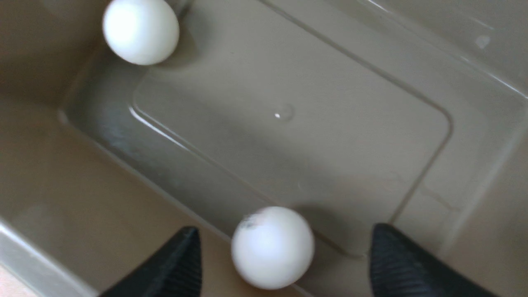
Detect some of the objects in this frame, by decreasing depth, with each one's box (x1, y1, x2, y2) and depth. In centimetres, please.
1. white ball: [103, 0, 179, 65], 20.2 cm
2. white ball: [231, 207, 314, 290], 17.6 cm

